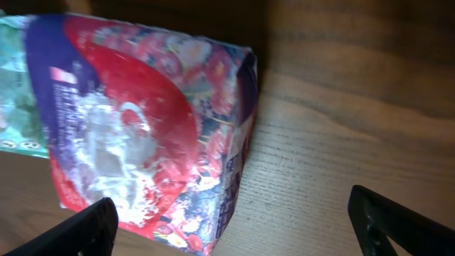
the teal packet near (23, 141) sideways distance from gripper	left 15.9 cm
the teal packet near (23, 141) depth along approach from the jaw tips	8.5 cm
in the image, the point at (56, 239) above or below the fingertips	below
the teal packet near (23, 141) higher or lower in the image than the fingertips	higher
